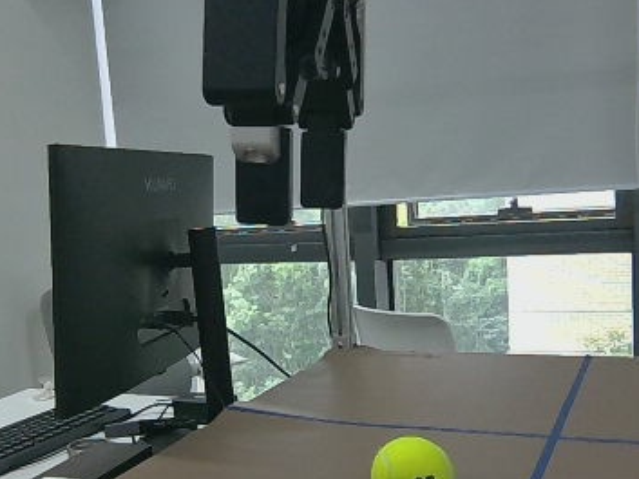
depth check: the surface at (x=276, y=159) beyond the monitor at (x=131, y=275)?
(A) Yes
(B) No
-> B
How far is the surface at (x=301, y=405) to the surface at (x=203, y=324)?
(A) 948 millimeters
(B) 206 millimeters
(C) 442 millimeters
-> B
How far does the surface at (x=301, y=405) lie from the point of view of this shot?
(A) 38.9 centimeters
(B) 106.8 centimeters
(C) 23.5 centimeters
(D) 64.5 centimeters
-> B
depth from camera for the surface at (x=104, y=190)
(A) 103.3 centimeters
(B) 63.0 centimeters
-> A
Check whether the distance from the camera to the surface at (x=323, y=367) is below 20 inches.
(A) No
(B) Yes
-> A
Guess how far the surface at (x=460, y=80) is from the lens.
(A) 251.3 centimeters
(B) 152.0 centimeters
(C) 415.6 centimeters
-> A
